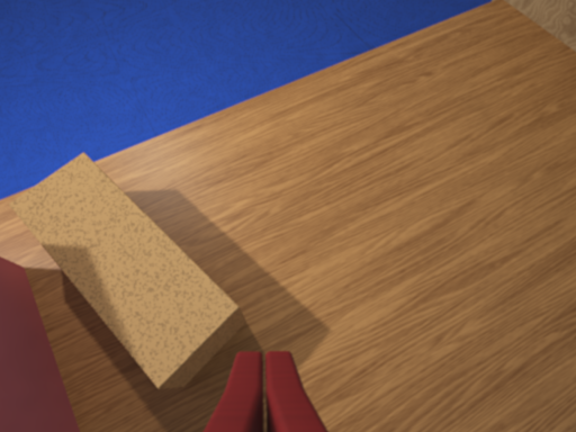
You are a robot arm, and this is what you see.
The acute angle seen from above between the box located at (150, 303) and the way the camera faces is 53 deg.
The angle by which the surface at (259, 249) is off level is 0 deg.
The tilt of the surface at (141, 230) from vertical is 90 deg.
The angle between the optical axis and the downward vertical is 28 deg.
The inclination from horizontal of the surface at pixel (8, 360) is 90 deg.
